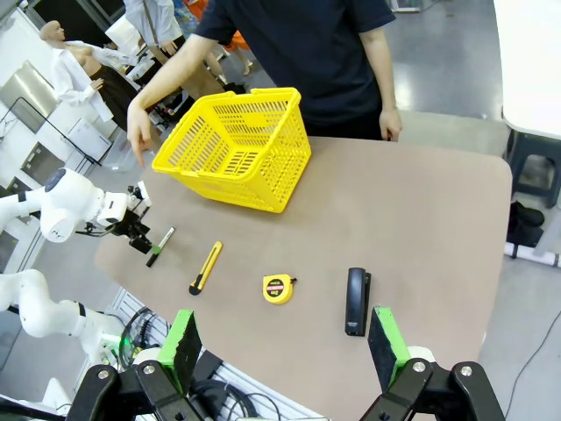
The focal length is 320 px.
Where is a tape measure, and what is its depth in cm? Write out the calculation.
Location: (277, 285)
Edges: (279, 274), (279, 304)
Apparent span = 304 - 274 = 30 px
True span: about 6.0 cm
Distance = focal length * true span / apparent span = 320 * 6.0 / 30 = 64.0 cm
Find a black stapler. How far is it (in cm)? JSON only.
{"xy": [359, 278], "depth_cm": 52.2}
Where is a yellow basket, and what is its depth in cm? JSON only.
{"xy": [238, 149], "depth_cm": 93.1}
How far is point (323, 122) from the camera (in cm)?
94.2
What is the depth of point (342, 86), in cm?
82.4
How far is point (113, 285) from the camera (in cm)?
219.4
